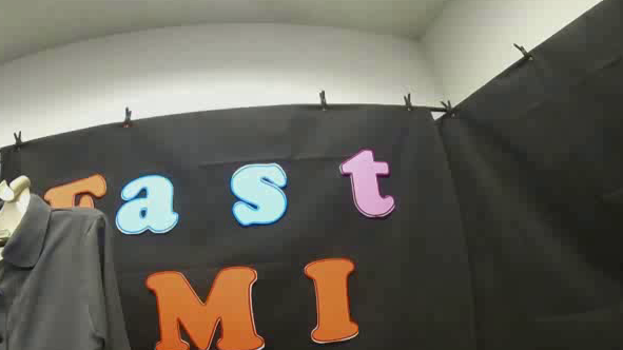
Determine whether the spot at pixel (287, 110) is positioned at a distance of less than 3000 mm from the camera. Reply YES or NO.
YES
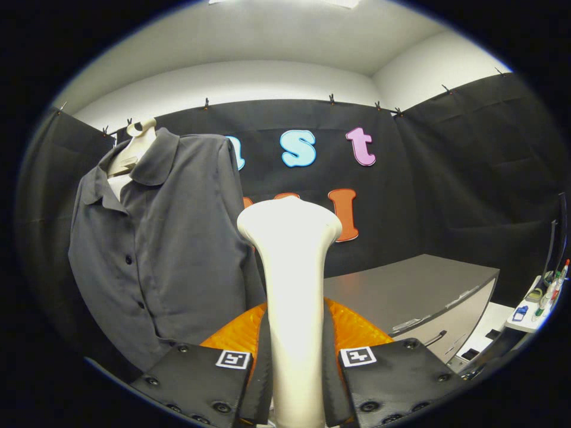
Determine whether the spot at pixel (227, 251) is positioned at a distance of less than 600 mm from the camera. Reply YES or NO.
YES
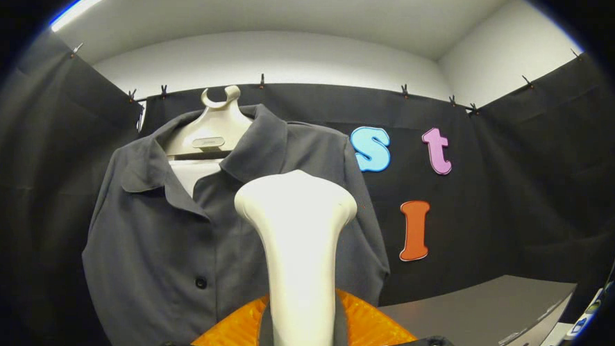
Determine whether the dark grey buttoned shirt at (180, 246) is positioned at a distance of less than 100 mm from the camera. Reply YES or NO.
NO
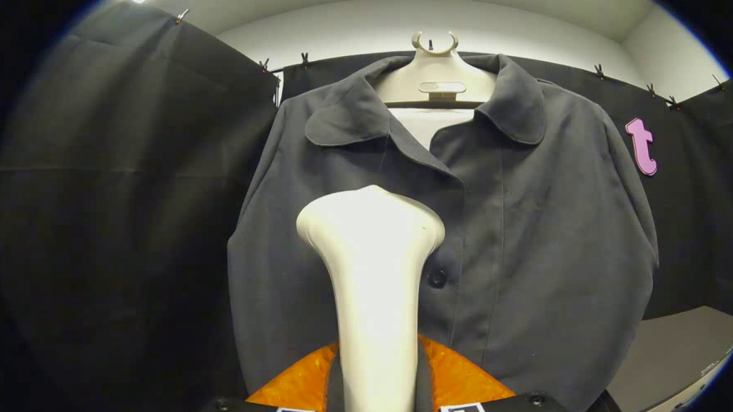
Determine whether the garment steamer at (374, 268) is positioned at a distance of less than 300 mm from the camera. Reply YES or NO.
YES
